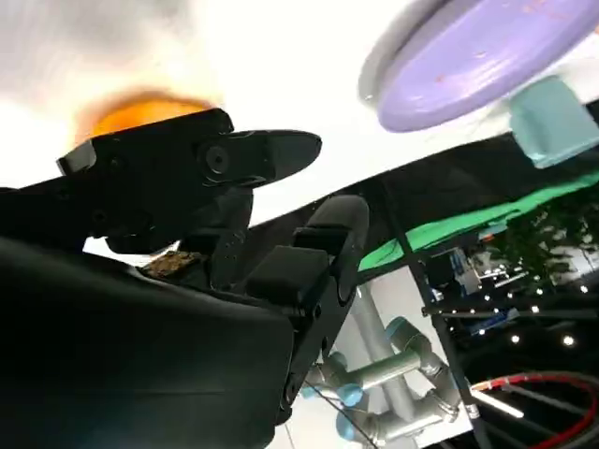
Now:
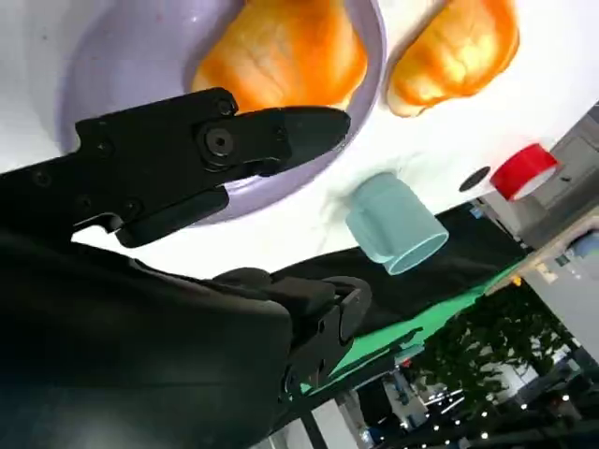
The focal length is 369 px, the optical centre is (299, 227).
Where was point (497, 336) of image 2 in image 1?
[577, 221]
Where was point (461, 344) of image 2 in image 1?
[536, 226]
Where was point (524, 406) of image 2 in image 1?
[584, 289]
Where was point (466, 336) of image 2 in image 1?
[542, 219]
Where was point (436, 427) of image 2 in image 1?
[487, 298]
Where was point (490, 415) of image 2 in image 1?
[546, 293]
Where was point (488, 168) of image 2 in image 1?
out of view
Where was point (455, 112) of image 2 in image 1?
out of view
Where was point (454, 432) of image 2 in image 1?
[504, 303]
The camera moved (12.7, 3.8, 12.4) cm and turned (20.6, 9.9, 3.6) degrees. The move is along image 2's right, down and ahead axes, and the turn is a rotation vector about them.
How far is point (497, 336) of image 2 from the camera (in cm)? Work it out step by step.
Same point in image 1: (577, 221)
Lens distortion: small
Without the rotation = (577, 221) rotated by (-20.6, -9.9, -3.6) degrees = (501, 337)
Disparity in x = 501 - 497 = 4 px, too small to triangulate
Depth ≈ 396.7 cm
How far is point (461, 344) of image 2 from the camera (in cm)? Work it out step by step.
Same point in image 1: (536, 226)
Lens distortion: small
Without the rotation = (536, 226) rotated by (-20.6, -9.9, -3.6) degrees = (468, 345)
Disparity in x = 468 - 461 = 7 px, too small to triangulate
Depth ≈ 410.4 cm
